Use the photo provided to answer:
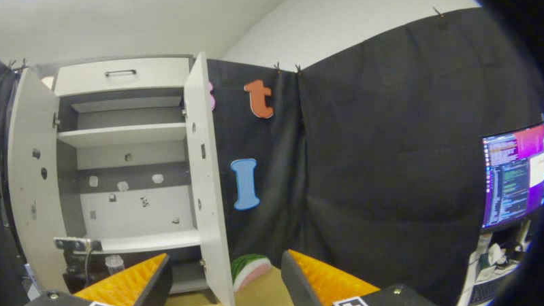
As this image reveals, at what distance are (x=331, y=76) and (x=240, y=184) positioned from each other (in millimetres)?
985

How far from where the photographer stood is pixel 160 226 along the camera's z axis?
84.3cm

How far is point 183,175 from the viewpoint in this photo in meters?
0.933

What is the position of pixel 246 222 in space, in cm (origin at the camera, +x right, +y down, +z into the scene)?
(-12.8, 42.1, 111.8)

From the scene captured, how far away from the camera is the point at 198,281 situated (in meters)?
0.714

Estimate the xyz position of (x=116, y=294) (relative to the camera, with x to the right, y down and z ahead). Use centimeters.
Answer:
(-7.3, 8.2, 6.7)

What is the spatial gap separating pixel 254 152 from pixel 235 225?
46.7 centimetres

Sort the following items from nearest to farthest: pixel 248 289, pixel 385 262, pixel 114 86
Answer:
pixel 114 86 → pixel 248 289 → pixel 385 262

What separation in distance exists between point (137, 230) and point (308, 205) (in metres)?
1.037

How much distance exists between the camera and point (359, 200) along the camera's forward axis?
1.135 meters

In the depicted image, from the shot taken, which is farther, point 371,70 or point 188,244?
point 371,70

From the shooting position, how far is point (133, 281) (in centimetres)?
8.4

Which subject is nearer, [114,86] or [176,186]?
[114,86]

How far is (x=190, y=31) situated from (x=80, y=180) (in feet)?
7.528

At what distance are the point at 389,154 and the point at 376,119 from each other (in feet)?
0.735

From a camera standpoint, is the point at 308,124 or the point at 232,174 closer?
the point at 232,174

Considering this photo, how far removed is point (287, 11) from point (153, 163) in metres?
2.078

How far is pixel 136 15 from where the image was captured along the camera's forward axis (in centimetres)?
146.1

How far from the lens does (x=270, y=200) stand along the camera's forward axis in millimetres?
1225

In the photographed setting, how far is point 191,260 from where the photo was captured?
0.883 m

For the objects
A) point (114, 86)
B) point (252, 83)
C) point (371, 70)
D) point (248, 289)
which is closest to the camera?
point (114, 86)

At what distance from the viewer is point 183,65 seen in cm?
73.1

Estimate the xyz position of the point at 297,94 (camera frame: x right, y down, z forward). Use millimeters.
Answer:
(201, -474, 1537)
